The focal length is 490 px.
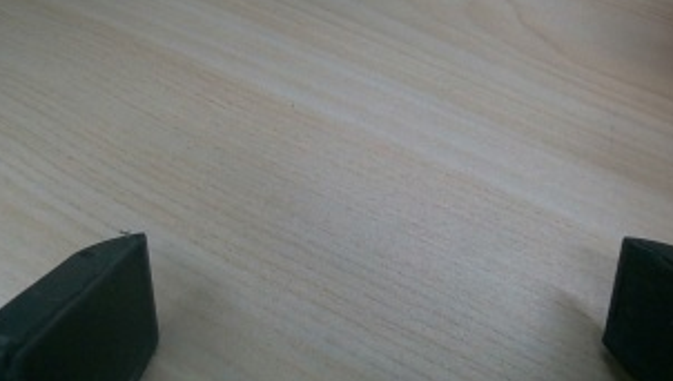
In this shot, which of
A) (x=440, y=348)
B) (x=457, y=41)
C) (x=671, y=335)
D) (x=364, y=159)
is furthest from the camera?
(x=457, y=41)

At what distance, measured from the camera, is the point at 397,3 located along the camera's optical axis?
0.151 metres

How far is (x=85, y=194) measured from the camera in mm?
116

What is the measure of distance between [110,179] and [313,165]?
50 millimetres

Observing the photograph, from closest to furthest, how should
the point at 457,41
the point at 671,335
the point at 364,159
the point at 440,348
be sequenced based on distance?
the point at 671,335 < the point at 440,348 < the point at 364,159 < the point at 457,41

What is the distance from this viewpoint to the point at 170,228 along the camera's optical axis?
0.111 meters

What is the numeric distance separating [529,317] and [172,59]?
114 millimetres

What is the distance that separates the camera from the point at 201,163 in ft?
0.395

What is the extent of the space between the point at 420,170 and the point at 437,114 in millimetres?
19

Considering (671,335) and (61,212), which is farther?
(61,212)

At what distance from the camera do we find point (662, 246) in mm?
78

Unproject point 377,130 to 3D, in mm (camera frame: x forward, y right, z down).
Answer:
(126, 11, -15)

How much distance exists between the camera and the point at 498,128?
0.127m

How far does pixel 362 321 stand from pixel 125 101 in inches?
3.38

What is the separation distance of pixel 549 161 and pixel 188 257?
90 millimetres

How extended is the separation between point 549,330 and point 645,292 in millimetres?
27

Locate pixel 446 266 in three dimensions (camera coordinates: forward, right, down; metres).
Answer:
(0.107, 0.025, 0.017)

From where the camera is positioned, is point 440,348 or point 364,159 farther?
point 364,159

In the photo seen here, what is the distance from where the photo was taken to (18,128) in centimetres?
12.6

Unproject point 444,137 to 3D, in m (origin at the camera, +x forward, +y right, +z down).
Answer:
(0.125, 0.028, -0.014)

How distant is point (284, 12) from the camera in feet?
0.487

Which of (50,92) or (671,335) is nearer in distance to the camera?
(671,335)

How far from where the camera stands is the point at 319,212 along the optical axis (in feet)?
0.373
